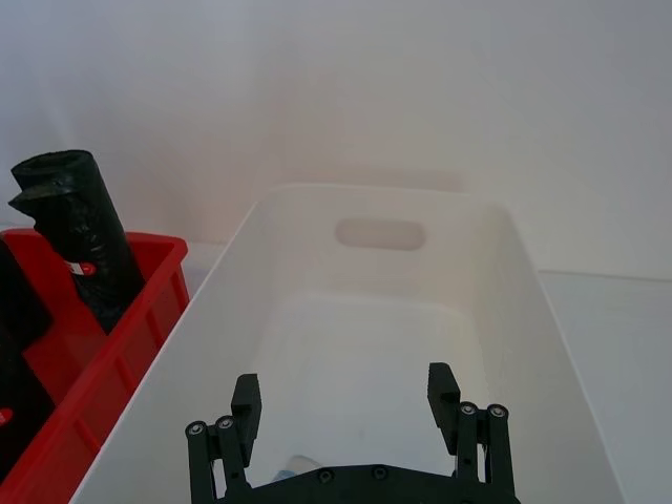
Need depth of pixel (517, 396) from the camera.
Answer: 24.8cm, roughly.
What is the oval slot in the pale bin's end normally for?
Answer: gripping it by hand to carry it
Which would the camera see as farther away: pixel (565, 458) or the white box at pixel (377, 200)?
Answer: The white box at pixel (377, 200), by depth.
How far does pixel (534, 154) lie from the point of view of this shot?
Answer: Roughly 36.3cm from the viewpoint.
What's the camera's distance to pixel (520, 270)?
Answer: Roughly 26.3cm.
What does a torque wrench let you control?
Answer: how tightly a bolt is turned
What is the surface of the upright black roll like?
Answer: shiny and wrinkled
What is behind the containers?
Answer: a plain white wall
